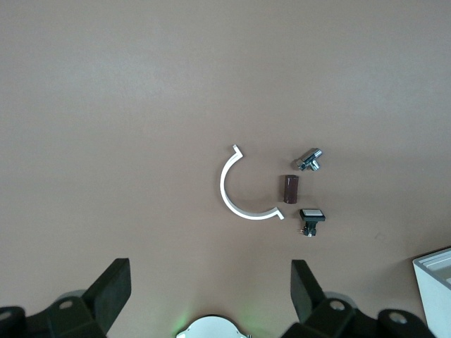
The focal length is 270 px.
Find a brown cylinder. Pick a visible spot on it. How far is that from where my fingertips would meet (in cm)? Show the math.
Where the fingertips would meet: at (210, 275), depth ≈ 16.4 cm
Brown cylinder: at (292, 179), depth ≈ 59.7 cm
Forward = object depth - fingertip depth = 59.7 - 16.4 = 43.3 cm
Right of the fingertips ≈ 15.1 cm
Down from the fingertips ≈ -4.5 cm
Total distance = sqrt(forward^2 + right^2 + down^2) = sqrt(43.3^2 + 15.1^2 + (-4.5)^2) = 46.1 cm
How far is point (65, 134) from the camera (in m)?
0.59
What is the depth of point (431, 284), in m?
0.61
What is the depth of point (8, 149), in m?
0.60
